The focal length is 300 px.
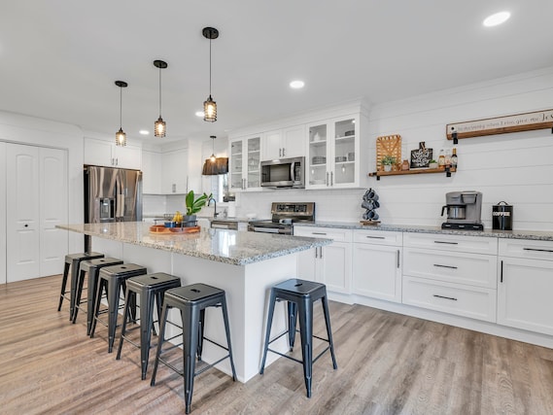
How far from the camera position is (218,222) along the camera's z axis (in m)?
4.65

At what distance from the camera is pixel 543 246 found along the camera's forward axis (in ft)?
8.27

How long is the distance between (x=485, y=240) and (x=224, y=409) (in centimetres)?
255

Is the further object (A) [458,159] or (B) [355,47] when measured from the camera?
(A) [458,159]

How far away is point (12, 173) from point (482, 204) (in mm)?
6041

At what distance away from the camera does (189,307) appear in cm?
166

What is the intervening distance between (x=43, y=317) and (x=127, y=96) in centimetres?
255

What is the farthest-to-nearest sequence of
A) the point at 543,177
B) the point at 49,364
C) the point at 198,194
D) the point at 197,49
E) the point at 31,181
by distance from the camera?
the point at 198,194, the point at 31,181, the point at 543,177, the point at 197,49, the point at 49,364

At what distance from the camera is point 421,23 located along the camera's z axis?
2197 millimetres

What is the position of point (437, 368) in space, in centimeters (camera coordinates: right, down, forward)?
(113, 113, 216)

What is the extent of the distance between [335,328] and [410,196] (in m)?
1.87

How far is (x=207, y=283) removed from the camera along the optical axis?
208 cm

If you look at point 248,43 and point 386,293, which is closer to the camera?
point 248,43

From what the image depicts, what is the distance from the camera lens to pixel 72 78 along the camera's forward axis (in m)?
2.98

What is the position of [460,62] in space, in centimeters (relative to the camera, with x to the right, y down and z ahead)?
(166, -132, 280)

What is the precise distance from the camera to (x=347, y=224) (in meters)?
3.59

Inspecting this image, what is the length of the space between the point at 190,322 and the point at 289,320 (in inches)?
35.3

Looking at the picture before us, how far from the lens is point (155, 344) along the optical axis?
92.7 inches

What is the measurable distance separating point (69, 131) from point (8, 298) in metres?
2.64

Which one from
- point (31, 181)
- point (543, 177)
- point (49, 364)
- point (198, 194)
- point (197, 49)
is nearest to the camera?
point (49, 364)

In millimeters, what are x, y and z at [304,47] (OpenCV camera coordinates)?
(228, -1321, 2483)

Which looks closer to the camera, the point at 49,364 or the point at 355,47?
the point at 49,364

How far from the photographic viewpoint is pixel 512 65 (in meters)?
2.88
